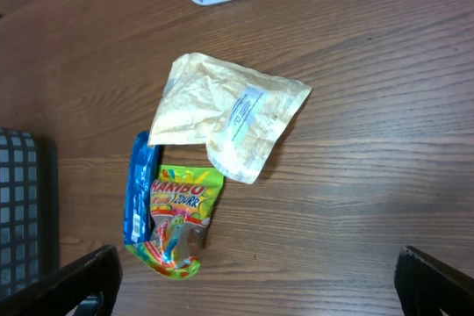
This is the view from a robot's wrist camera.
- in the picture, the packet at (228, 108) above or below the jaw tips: above
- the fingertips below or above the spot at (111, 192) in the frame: below
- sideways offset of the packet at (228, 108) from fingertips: left by 3.7 centimeters
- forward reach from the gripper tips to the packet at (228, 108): 28.3 centimeters
